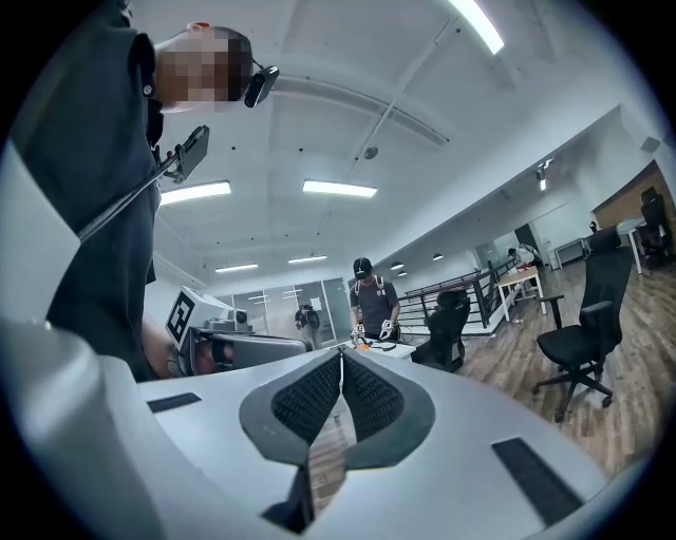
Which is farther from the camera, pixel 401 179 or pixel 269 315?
pixel 269 315

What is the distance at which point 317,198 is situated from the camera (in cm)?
337.0

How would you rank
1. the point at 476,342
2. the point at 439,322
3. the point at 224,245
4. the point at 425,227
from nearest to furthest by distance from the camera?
1. the point at 439,322
2. the point at 476,342
3. the point at 425,227
4. the point at 224,245

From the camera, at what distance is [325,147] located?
2.195m

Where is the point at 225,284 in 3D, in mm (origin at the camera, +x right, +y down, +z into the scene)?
(-3871, 505, 4630)

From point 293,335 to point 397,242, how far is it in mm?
4325

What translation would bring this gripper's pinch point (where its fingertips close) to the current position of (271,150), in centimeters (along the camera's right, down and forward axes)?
(-105.9, -188.2, 189.1)

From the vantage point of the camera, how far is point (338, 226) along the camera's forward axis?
4.676 m

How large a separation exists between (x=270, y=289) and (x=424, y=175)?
534.3 centimetres

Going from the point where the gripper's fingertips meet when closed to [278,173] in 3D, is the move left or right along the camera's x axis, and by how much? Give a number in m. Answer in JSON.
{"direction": "left", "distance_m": 1.110}

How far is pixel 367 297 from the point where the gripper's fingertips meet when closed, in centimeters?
168.6

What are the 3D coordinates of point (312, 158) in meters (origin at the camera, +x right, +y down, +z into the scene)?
(-0.496, -1.874, 2.360)

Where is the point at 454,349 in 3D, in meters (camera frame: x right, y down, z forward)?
(0.985, 0.702, 1.128)

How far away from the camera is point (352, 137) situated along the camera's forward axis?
6.915 ft

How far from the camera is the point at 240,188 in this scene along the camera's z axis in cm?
248.4

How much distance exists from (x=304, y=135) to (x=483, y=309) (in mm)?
3994

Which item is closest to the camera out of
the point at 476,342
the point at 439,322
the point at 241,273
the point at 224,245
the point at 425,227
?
the point at 439,322

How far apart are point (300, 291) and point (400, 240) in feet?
11.960

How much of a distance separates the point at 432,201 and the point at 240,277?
580.0cm

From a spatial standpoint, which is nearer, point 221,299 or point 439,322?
point 439,322

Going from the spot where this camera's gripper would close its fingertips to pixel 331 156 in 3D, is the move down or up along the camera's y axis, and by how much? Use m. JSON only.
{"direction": "up", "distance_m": 1.990}

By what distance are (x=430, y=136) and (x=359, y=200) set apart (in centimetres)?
208.0

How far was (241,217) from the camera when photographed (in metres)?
3.234

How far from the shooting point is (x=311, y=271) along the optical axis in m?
5.649

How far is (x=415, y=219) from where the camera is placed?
3115 millimetres

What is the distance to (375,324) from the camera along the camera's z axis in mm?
1698

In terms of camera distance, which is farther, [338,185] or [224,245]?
[224,245]
